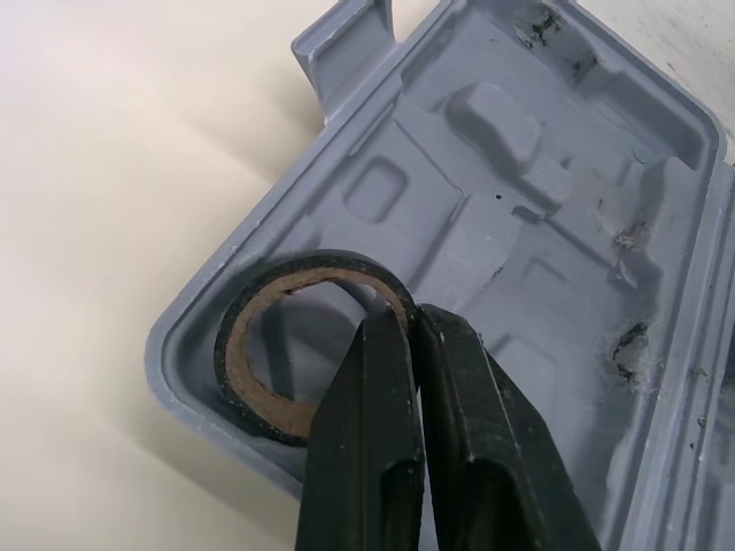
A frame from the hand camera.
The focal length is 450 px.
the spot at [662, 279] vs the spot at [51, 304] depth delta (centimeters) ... 5
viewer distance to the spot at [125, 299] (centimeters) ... 11
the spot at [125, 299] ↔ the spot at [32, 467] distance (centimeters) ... 4
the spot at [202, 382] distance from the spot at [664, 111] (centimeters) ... 19
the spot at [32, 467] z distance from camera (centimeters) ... 9
